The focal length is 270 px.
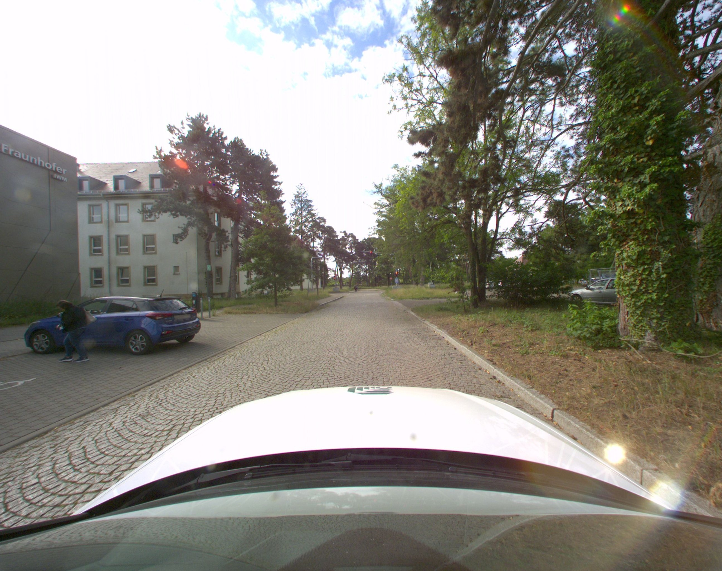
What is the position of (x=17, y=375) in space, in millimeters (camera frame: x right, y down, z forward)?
(-6755, 1752, 5240)

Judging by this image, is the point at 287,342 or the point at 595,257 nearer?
the point at 595,257

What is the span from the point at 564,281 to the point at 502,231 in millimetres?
4906

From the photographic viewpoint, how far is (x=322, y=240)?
64.1 m

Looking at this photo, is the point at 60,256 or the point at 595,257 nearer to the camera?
the point at 595,257

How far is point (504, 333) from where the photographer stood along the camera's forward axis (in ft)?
21.0

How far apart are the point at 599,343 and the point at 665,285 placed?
126 centimetres

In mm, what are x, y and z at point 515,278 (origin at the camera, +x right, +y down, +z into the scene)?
(6629, -233, 11973)

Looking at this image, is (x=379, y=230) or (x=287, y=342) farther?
(x=379, y=230)

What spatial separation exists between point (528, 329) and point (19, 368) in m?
11.3

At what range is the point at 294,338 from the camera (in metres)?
8.14

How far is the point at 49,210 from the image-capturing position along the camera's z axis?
16.0m

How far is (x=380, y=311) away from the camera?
15338 millimetres

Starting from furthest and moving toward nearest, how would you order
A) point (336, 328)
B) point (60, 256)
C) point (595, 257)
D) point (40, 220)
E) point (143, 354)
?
point (60, 256) > point (40, 220) > point (336, 328) > point (143, 354) > point (595, 257)

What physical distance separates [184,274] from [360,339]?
29.5m

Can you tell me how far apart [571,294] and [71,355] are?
663 inches

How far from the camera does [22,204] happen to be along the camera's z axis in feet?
48.4

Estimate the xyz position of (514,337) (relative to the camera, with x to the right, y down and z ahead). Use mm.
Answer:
(3270, 1166, 5975)

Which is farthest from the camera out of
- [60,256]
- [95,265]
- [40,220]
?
[95,265]

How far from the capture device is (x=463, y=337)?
22.0 feet

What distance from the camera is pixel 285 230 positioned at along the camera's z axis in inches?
722

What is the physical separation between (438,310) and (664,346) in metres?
8.61

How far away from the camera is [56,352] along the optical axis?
7093mm
